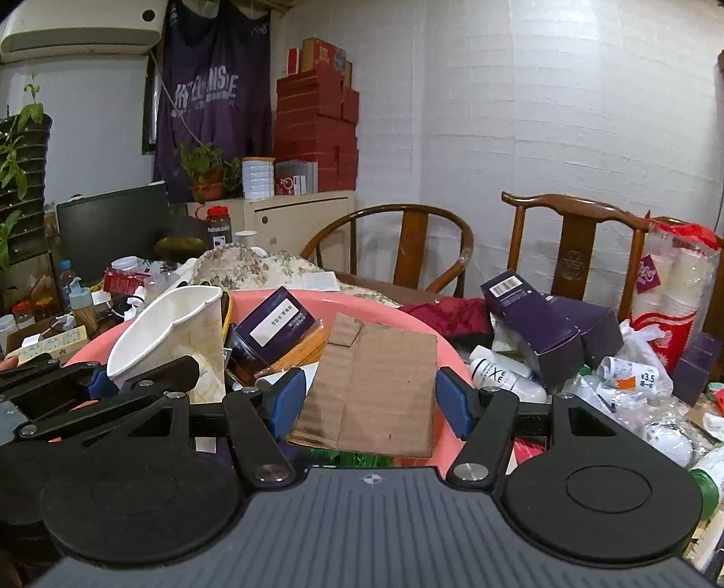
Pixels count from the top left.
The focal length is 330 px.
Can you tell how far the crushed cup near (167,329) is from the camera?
around 14.9 cm
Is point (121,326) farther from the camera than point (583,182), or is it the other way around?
point (583,182)
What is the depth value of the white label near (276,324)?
around 27.3 cm
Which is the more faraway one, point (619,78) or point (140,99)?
point (140,99)
